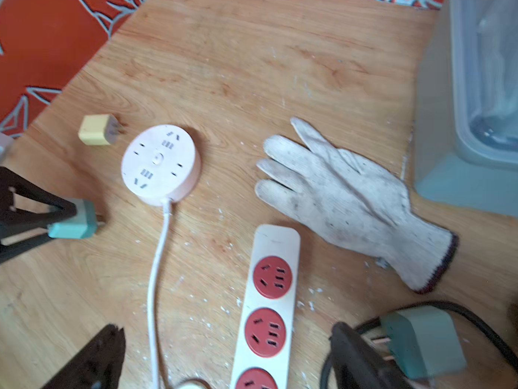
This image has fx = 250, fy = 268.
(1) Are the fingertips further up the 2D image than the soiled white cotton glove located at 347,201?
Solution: no
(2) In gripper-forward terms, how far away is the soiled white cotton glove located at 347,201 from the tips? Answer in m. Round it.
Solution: 0.17
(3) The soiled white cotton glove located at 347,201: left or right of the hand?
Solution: right
